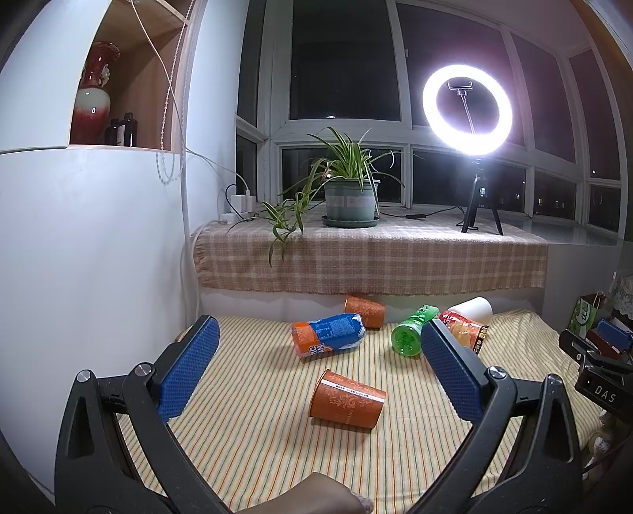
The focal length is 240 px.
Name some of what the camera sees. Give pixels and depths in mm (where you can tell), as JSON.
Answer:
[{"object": "striped bed", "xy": [257, 435], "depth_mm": 234}, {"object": "window ledge", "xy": [372, 257]}]

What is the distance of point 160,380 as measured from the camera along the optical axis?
2.34 inches

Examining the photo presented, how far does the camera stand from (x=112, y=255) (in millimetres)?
291

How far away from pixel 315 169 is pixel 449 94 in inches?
17.06

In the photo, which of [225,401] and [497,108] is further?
[497,108]

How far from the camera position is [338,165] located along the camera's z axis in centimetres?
54.3

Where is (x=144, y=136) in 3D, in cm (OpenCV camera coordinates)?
(-40.6, -26.9, 41.7)

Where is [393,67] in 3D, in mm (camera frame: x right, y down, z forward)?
(400, -981, 990)

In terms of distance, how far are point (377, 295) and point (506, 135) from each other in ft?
1.772

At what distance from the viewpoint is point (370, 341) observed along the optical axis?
440 mm

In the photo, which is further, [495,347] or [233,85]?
[233,85]

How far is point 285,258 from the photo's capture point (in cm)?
50.6

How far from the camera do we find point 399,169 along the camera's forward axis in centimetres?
114.6

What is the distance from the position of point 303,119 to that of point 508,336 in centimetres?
120.0

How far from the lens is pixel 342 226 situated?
22.00 inches

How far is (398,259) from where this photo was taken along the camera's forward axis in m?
0.485

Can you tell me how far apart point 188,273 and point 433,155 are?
1.215 meters

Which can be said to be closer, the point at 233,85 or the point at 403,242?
the point at 403,242
